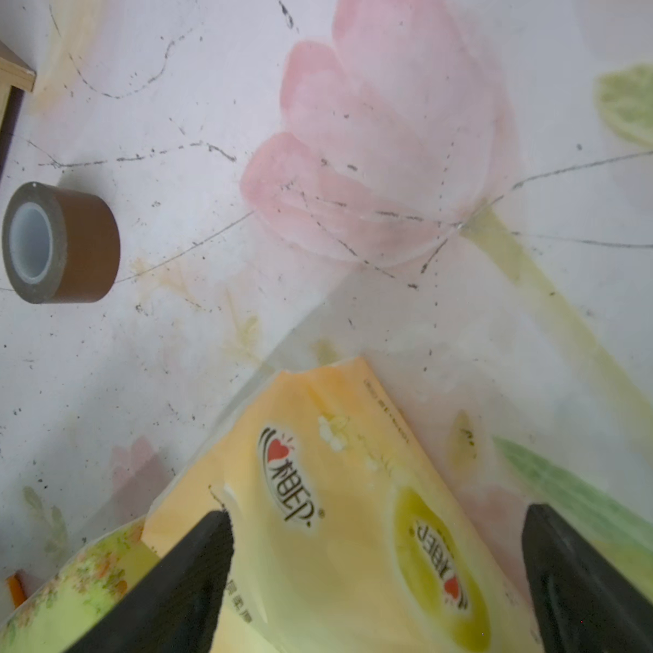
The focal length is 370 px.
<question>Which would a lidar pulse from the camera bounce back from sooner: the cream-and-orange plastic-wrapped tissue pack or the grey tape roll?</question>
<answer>the cream-and-orange plastic-wrapped tissue pack</answer>
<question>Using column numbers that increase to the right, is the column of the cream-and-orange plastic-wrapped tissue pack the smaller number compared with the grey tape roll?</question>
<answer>no</answer>
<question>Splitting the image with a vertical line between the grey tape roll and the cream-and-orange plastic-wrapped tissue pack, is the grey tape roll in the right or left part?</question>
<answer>left</answer>
